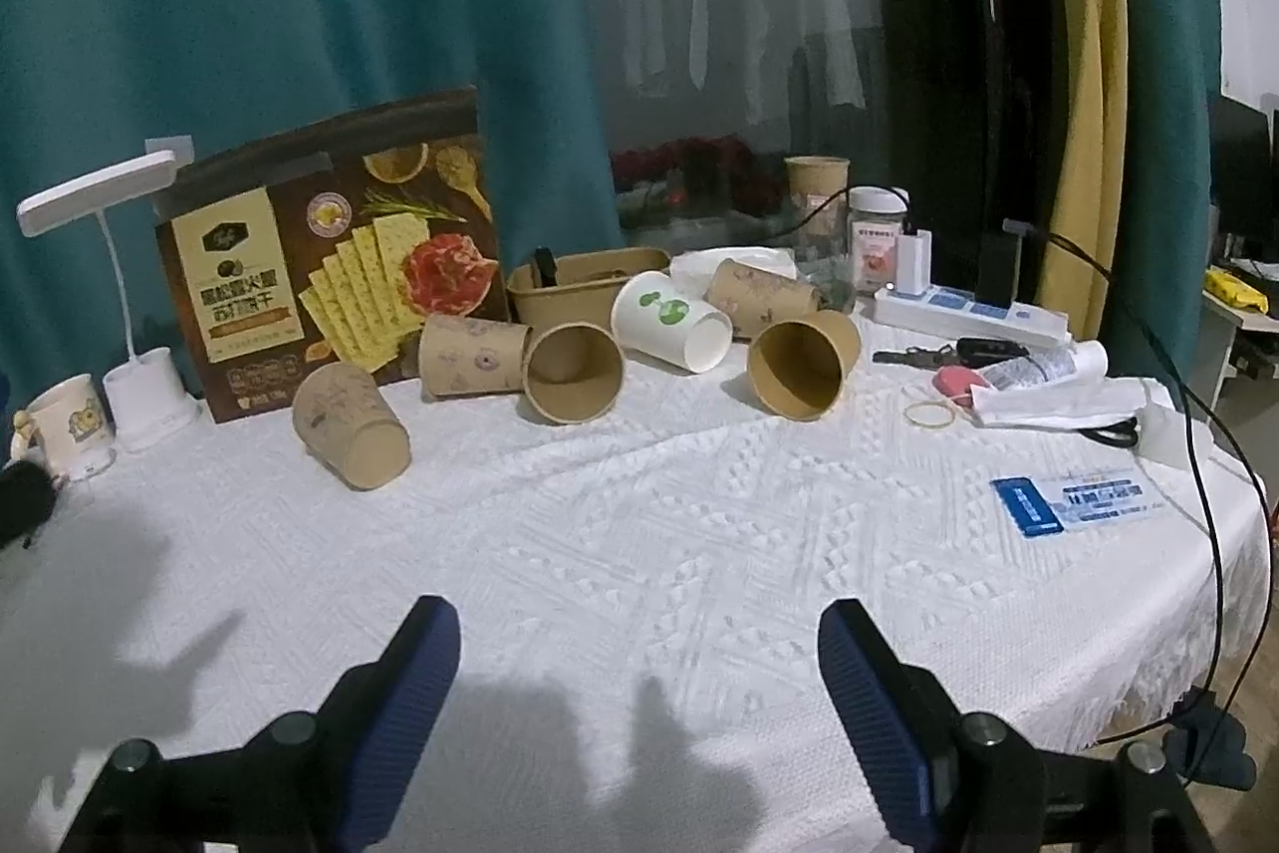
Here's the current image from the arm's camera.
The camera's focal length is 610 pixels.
In a mirror-image copy of the picture, is the white cup seen at (655, 321) farther left than the brown paper cup seen at (346, 420)?
Answer: Yes
If a divider were set up midway between the brown paper cup seen at (346, 420) and the white desk lamp seen at (152, 407), which compartment would the white desk lamp seen at (152, 407) end up in, from the camera's view: left or right?
Answer: Left
Seen from behind a backlit sign showing this photo, does the white cup seen at (655, 321) appear to the right or left of the white desk lamp seen at (152, 407)?
Answer: Left
